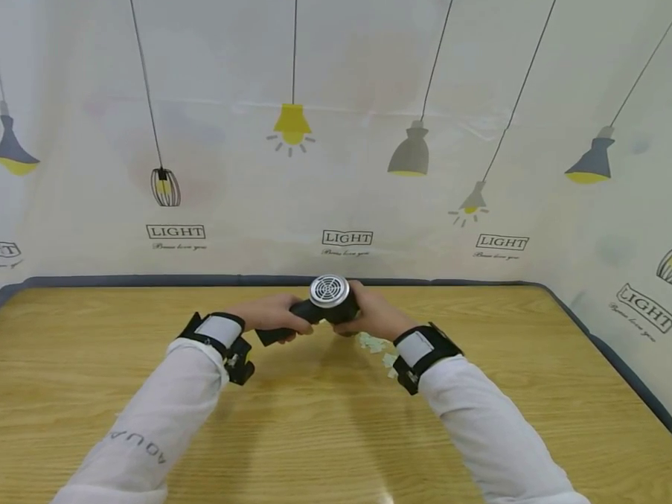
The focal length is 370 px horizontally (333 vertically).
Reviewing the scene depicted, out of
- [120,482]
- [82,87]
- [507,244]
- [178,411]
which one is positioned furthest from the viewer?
[507,244]

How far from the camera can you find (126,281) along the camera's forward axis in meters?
0.673

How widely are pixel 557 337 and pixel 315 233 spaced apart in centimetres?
46.4

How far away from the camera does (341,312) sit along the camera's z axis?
0.528m

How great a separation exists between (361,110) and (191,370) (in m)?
0.427

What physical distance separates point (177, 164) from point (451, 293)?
1.797ft

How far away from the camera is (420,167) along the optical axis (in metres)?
0.592

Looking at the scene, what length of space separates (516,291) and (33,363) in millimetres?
822

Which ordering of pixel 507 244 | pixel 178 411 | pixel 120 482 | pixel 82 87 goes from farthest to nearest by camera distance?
pixel 507 244, pixel 82 87, pixel 178 411, pixel 120 482

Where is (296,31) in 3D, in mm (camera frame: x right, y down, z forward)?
(-49, -301, 458)

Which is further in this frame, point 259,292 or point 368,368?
point 259,292

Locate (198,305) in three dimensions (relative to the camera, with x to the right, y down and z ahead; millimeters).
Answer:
(-250, 108, 676)

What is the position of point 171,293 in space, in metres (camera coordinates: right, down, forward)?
(-0.304, 0.086, 0.684)

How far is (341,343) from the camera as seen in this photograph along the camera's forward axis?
607mm

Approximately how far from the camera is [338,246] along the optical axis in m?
0.674

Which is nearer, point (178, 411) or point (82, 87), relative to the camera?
point (178, 411)

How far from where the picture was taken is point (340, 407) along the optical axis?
0.509 metres

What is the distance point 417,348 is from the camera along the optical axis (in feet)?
1.344

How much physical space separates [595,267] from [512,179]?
0.222m

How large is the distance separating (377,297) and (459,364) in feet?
0.466

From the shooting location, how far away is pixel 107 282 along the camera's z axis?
26.17 inches

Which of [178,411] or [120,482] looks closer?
[120,482]

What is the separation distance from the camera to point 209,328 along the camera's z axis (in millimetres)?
397
